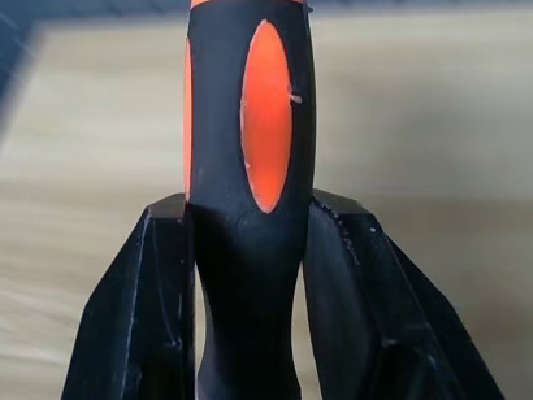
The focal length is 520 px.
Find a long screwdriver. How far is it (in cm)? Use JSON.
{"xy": [250, 112], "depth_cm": 8.9}
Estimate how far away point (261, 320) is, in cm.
9.3
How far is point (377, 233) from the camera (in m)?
0.083
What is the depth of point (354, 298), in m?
0.073
